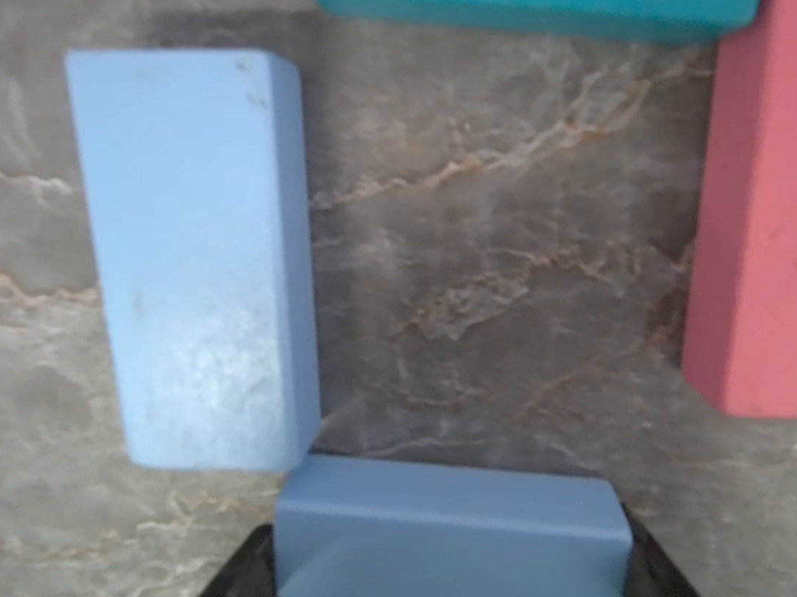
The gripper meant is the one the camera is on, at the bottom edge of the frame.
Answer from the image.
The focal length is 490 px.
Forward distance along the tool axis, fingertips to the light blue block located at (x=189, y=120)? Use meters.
Around 0.008m.
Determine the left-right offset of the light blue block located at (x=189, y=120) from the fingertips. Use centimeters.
3.5cm to the left.
